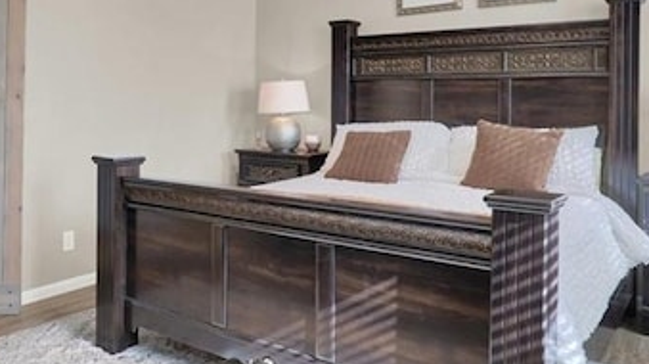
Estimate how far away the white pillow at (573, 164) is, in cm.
315.8
